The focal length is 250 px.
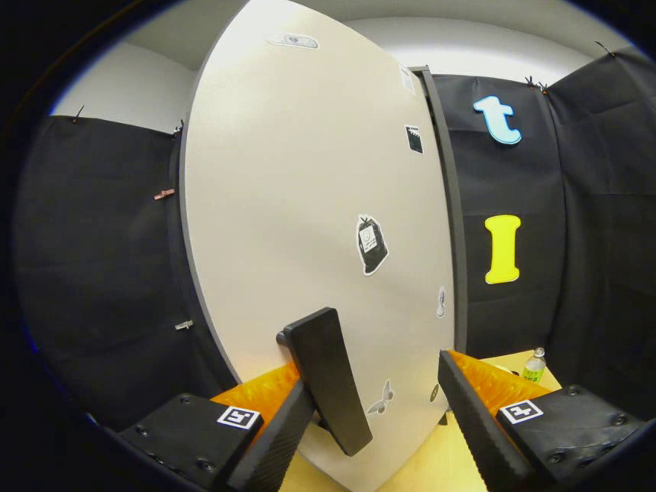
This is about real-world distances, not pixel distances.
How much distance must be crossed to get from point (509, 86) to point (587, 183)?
0.576m

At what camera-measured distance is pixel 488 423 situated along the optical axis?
0.052 metres

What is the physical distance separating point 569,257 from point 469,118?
2.462 ft

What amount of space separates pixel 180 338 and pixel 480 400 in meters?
1.183

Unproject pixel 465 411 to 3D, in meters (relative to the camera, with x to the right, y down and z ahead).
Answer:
(0.054, 0.083, 0.073)

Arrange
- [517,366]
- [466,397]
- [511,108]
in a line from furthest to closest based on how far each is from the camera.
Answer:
[511,108], [517,366], [466,397]

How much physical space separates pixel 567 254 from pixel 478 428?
1.055 meters

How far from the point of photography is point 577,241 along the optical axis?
0.596 m

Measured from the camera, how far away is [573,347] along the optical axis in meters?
0.571

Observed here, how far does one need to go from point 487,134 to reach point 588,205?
0.508 metres

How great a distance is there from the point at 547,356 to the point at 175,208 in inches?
73.06

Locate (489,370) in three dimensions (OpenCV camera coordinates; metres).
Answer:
(0.077, 0.073, 0.091)

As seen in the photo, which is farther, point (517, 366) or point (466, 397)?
point (517, 366)

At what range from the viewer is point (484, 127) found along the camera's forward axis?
27.72 inches

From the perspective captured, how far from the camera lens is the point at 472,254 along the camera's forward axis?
80.7cm

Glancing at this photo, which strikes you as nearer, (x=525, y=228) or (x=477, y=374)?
(x=477, y=374)

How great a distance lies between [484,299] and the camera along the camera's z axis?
0.811 metres

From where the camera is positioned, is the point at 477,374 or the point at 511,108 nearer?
the point at 477,374

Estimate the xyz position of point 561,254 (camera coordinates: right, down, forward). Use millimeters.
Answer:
(909, 31, 668)

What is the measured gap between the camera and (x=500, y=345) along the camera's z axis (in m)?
0.798

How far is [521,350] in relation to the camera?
0.762 meters

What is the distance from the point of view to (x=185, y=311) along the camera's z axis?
3.175 ft

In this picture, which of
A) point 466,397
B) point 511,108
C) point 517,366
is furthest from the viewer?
point 511,108
